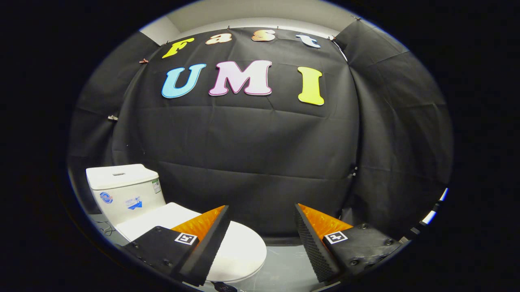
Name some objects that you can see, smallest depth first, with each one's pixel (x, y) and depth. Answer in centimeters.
1. blue letter U: [169, 90], 64.5 cm
2. pink letter M: [256, 72], 67.6 cm
3. yellow letter I: [310, 93], 69.4 cm

